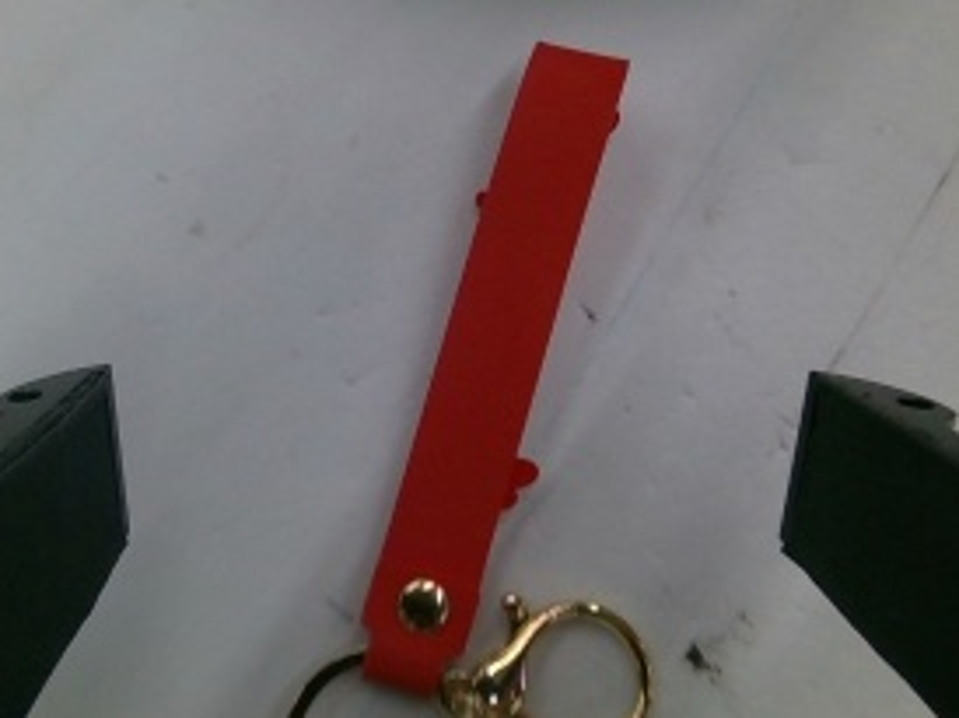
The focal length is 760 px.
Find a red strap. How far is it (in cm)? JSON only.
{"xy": [463, 478], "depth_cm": 11.9}
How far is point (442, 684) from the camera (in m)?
0.119
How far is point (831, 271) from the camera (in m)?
0.133
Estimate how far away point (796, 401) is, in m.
0.128
